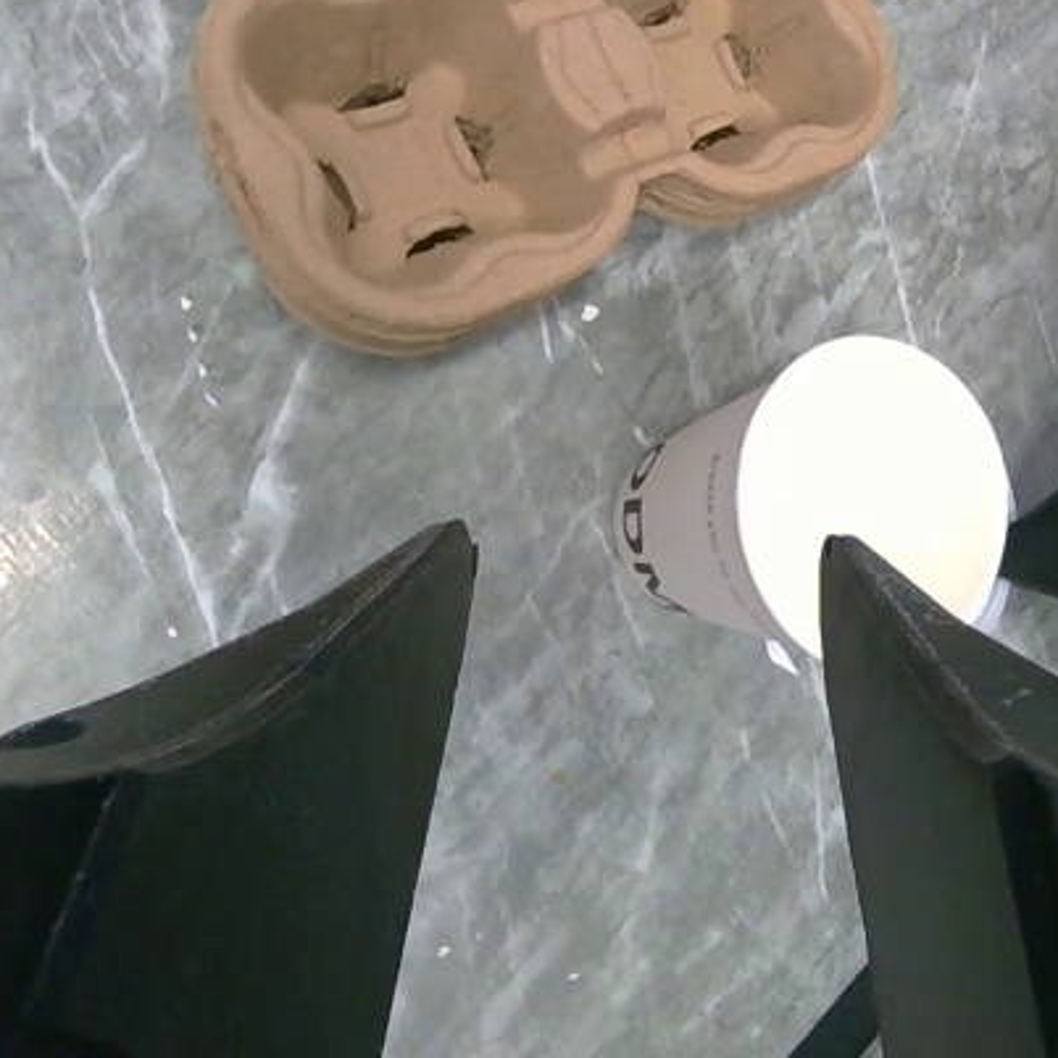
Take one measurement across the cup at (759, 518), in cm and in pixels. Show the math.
Actual size ≈ 12.8 cm
Edge pixels: (619, 556), (1000, 455)
Apparent size = √((1000 - 619)² + (556 - 455)²) = 394 px
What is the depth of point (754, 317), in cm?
39.3
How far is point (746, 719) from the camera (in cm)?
37.0
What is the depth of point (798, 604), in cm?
25.8
